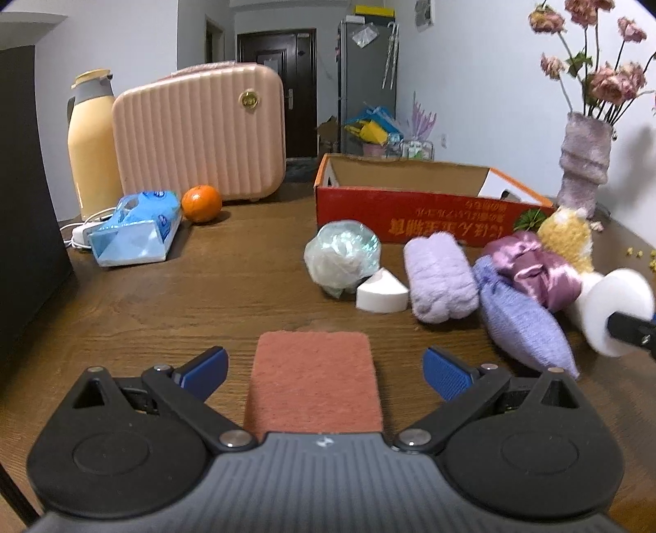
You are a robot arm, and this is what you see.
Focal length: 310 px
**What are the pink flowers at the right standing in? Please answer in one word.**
Vase

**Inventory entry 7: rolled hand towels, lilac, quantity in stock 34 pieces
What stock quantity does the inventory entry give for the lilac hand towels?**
34 pieces

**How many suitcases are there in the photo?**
There is one suitcase.

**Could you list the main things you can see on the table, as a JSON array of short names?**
["pink suitcase", "yellow thermos jug", "blue and white packet", "orange fruit", "red open box", "vase of flowers", "clear crumpled plastic", "white wedge", "rolled lilac towel", "blue-purple cloth", "mauve satin scrunchie", "white roll", "reddish square block"]

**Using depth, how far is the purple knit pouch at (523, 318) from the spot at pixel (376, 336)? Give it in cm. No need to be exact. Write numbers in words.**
Eleven centimetres

